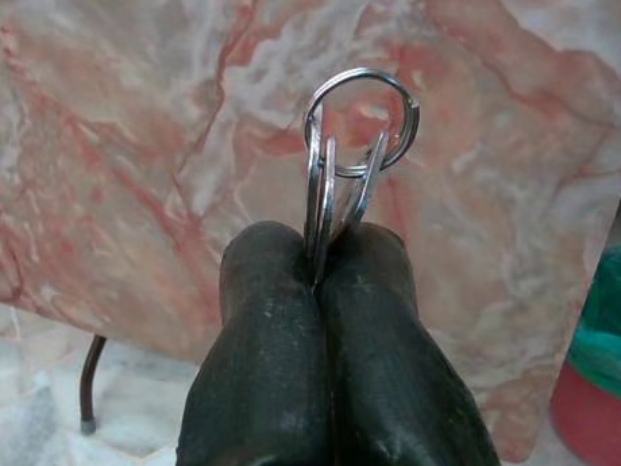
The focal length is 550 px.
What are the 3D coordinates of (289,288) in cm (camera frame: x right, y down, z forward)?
(-0.3, 0.8, 7.7)

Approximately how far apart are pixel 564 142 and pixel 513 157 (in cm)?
3.5

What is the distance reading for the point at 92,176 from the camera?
0.595 m

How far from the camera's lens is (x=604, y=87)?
0.363 metres

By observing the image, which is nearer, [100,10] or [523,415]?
[100,10]

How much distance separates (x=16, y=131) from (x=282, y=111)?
0.343 metres

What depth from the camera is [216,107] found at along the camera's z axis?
0.479m

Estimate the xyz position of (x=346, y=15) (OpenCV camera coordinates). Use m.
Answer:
(0.025, -0.155, 0.393)

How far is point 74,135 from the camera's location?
0.569 m

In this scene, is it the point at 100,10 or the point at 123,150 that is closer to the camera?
the point at 100,10

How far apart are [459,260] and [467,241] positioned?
0.022 m

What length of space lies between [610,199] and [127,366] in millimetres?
891

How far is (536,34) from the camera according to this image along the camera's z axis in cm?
35.8

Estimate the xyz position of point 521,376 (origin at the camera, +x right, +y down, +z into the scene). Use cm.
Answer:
(19.9, 13.6, 53.4)

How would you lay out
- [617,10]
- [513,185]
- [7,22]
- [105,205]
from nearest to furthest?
[617,10] → [513,185] → [7,22] → [105,205]

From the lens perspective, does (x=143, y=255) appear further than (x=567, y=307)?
Yes

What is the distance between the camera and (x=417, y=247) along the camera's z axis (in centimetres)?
48.8

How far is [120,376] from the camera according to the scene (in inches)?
40.07

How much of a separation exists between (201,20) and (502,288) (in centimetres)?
33.6

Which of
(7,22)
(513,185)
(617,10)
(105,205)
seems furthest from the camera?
(105,205)

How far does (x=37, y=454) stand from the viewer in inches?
35.71

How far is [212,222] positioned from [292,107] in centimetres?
16.8

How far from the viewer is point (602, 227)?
0.420 m
